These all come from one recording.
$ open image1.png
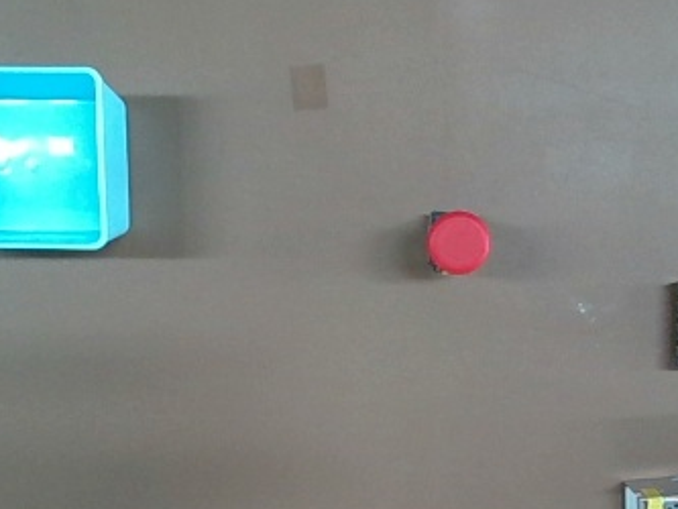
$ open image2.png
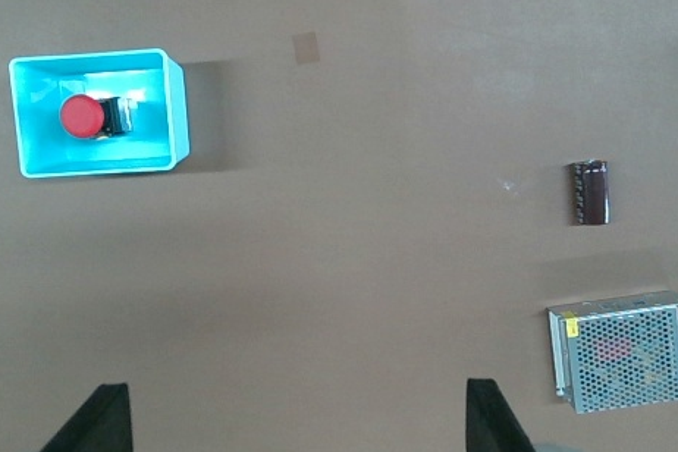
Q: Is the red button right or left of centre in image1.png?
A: right
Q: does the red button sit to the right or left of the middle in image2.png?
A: left
